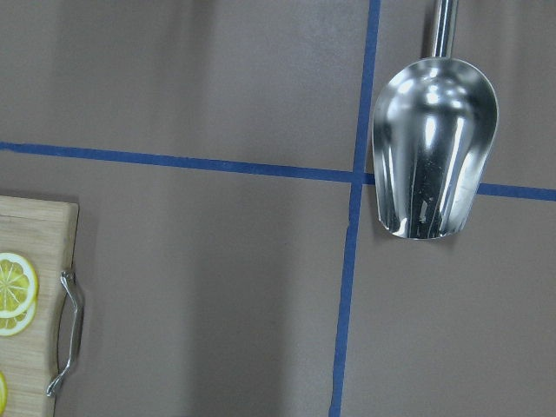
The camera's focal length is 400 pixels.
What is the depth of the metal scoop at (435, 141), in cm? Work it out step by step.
Actual size ~ 17.8 cm
Edges: (435, 20), (435, 237)
Size in pixels = 237 - 20 = 217 px
Distance from the camera = focal length * actual size / size in pixels = 400 * 17.8 / 217 = 32.8 cm
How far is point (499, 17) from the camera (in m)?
0.358
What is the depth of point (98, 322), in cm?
38.0
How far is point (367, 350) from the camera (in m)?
0.356
